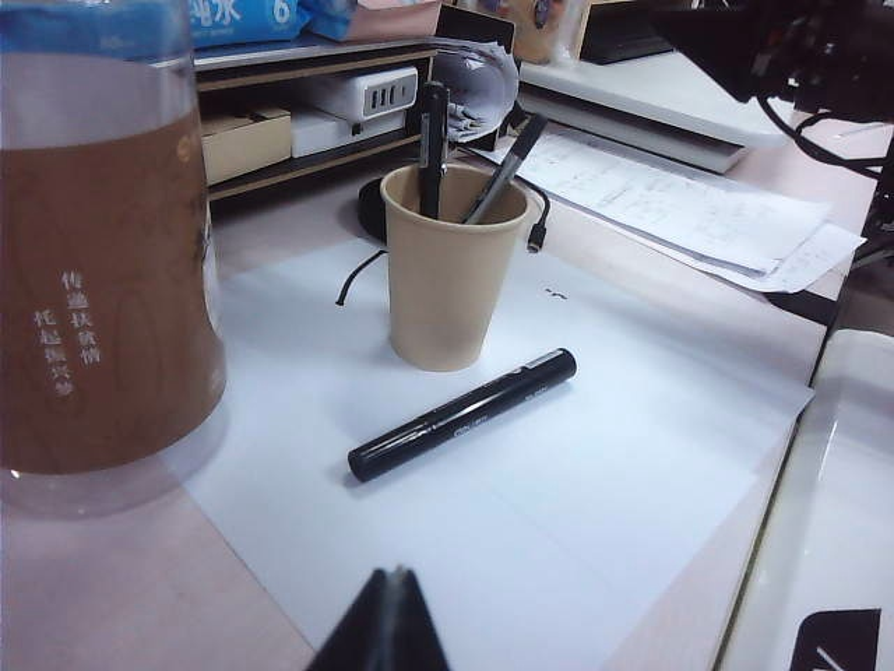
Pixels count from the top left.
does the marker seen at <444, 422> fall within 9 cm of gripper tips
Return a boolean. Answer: false
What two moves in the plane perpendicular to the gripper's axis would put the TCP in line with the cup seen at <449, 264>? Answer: The alignment correction needed for the cup seen at <449, 264> in the gripper frame is 0.3 cm to the right and 3.4 cm down.
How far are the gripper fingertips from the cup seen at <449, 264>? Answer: Something like 21.2 cm.
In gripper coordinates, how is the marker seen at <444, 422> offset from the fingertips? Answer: It's 0.1 cm to the right, 9.9 cm down and 17.5 cm forward.
